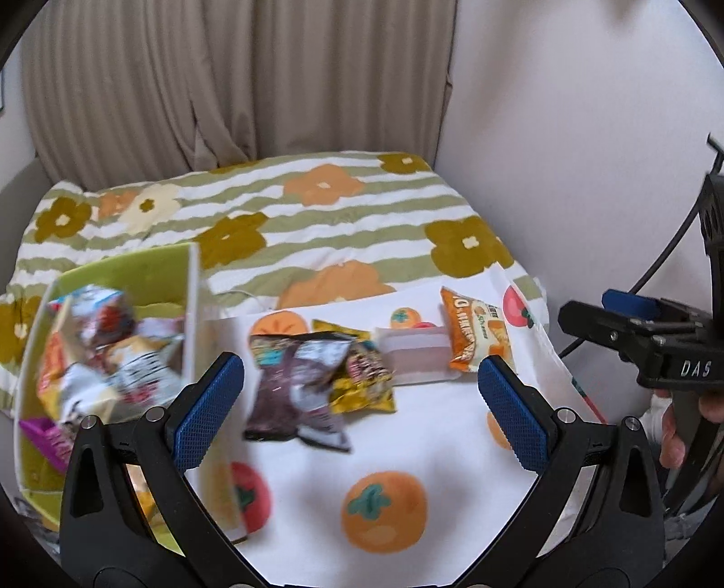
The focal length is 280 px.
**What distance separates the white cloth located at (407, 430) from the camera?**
29.3 cm from the camera.

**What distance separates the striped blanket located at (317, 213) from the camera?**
90.8 cm from the camera.

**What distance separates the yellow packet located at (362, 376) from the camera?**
26.7 cm from the camera.

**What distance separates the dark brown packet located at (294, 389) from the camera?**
23.0 cm from the camera.

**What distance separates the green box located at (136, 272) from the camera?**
27.7 cm from the camera.

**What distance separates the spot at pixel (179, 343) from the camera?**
24.7 cm from the camera.

